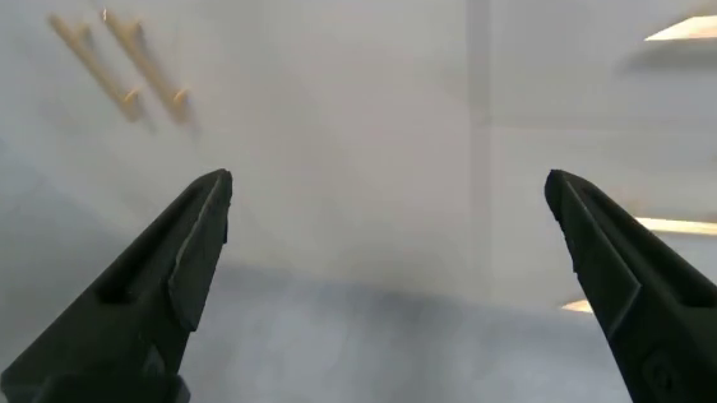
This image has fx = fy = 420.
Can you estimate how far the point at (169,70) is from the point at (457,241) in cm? 45.8
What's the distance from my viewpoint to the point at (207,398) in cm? 86.9
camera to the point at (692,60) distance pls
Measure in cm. 34.2
